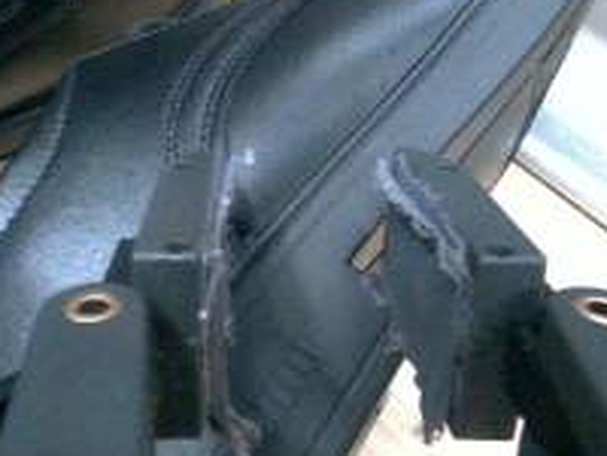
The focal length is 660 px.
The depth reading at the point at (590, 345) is 69 millimeters.
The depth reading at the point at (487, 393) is 83 millimeters.
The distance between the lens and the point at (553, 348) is 72 millimeters.
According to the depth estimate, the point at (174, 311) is 78 millimeters from the camera.
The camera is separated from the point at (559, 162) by 245 millimeters.
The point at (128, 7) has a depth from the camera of 218 millimeters.
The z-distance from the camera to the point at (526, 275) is 78 millimeters.
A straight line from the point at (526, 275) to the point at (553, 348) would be 9 millimeters long.
